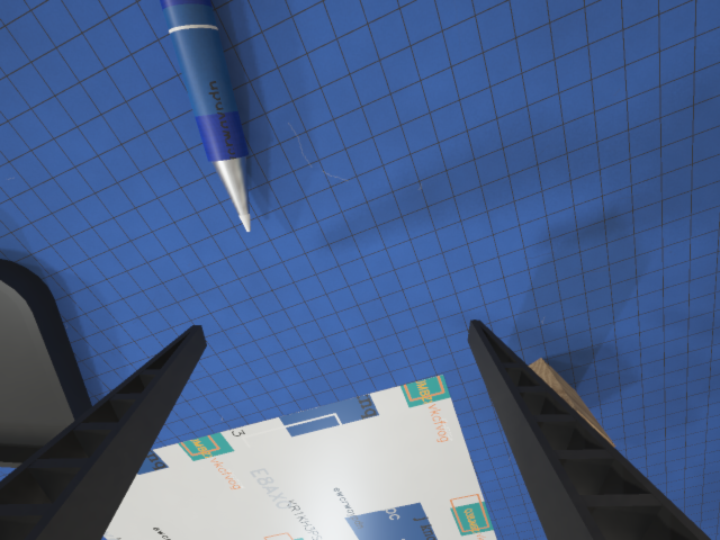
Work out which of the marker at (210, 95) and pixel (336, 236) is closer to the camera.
The marker at (210, 95)
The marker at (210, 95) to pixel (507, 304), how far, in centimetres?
About 16.3 cm
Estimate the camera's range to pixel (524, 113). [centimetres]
About 14.0 cm
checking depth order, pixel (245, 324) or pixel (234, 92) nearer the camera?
Pixel (234, 92)
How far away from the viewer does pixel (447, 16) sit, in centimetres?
About 12.6 cm
